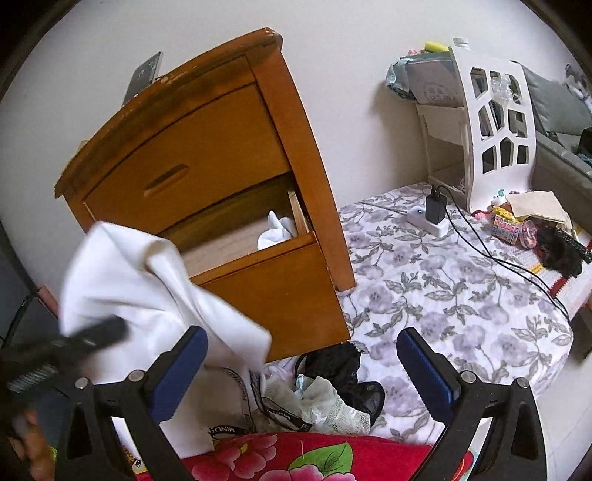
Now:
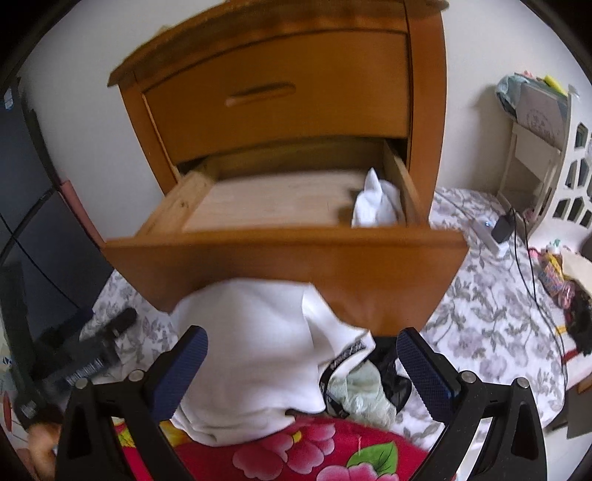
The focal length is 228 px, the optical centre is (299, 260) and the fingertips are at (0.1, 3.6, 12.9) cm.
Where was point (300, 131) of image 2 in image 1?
[203, 201]
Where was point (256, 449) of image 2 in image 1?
[210, 461]
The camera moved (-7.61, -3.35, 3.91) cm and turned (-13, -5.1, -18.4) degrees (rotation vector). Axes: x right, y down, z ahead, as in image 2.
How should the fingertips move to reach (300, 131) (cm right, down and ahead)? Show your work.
Match in image 1: (203, 201)
Lens distortion: too large to triangulate
Depth ≈ 26.8 cm
Right of the camera ≈ 0.1 cm
Down from the camera ≈ -17.2 cm
Offset = (right, down, depth) − fingertips = (0.1, -17.2, 26.8) − (0.1, 3.6, 12.9) = (0.0, -20.8, 13.9) cm
Between the fingers? no
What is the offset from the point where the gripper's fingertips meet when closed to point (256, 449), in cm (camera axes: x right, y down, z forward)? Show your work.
Match in image 1: (210, 461)
Lens distortion: noticeable, but triangulation still works here
With the camera's turn undone = (210, 461) rotated by (13, 5.1, 18.4) degrees = (201, 352)
Disparity in y = 352 − 449 = -97 px
Pixels from centre = 352 − 260 = 92 px
Depth = (focal length × move down − pixels from centre × move ahead) ÷ disparity = (228 × (-3.35) − 92 × 3.91) ÷ (-97) = (-763.8 − 359.72) ÷ (-97) = -1123.52 ÷ (-97) = 11.6 cm
Right of the camera ≈ -3.0 cm
Down from the camera ≈ 13.2 cm
Offset = (right, down, depth) − fingertips = (-3.0, 13.2, 11.6) − (0.1, 3.6, 12.9) = (-3.1, 9.6, -1.3) cm
Between the fingers? no
